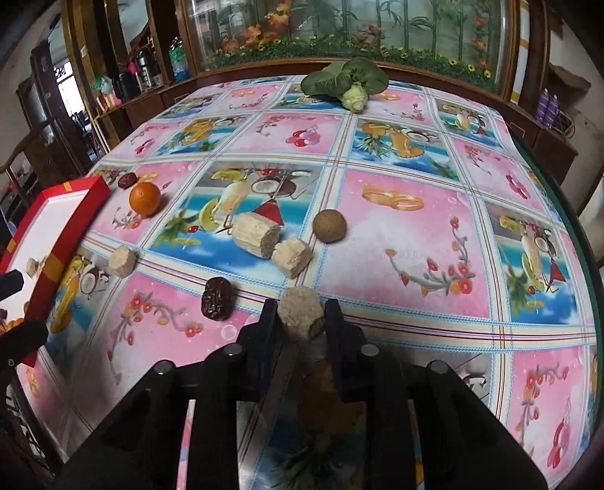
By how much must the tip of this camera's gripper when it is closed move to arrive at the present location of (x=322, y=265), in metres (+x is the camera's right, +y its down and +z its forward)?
(0.013, -0.025, 0.020)

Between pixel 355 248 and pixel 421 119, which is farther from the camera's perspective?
pixel 421 119

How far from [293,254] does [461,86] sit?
129.9cm

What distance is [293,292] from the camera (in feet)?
0.395

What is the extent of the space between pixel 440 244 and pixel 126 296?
0.246m

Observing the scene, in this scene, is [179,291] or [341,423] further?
[179,291]

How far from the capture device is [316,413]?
0.096 metres

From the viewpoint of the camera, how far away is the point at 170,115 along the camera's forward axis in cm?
39.5

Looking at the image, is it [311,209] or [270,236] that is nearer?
[270,236]

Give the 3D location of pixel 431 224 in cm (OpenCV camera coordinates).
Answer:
(10.5, -1.9, 16.3)

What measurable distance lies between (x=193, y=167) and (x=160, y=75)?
5.264 feet

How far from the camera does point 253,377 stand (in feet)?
0.228

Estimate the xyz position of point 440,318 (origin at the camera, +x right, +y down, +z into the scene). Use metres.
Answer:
(0.087, 0.043, 0.119)

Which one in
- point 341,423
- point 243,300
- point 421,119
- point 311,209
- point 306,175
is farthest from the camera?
point 421,119

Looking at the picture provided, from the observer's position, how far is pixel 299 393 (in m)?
0.103

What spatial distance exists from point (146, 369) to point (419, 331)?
0.170 meters

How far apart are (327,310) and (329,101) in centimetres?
37.4

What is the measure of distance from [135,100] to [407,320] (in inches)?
71.30

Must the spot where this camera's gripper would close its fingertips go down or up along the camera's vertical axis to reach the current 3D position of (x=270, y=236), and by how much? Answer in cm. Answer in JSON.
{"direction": "up", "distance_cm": 4.4}

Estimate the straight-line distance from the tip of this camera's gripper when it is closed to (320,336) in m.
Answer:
0.018

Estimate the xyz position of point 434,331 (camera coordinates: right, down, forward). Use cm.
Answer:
(8.0, 5.0, 11.5)

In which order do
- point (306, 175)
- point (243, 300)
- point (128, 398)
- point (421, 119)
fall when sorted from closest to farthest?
point (128, 398)
point (243, 300)
point (306, 175)
point (421, 119)

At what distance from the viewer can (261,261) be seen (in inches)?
6.09

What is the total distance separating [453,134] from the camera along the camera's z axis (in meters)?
0.270

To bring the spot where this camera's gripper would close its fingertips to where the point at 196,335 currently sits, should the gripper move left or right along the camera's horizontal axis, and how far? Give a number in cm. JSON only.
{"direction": "left", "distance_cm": 6.4}

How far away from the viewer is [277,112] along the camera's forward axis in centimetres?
32.4

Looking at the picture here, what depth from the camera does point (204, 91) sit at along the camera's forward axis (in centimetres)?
48.2
